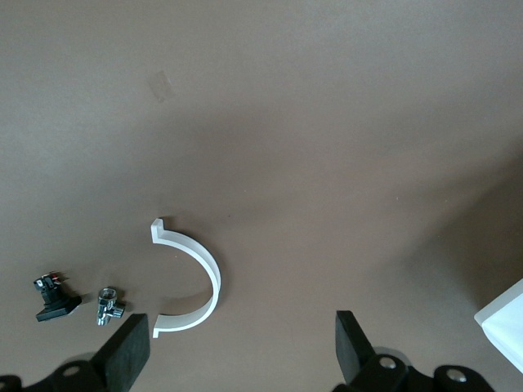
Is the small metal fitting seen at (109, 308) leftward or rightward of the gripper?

Left.

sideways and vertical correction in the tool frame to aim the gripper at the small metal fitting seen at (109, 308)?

21.6 cm left, then 12.3 cm down.

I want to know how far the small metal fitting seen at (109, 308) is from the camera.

Approximately 46.1 cm.

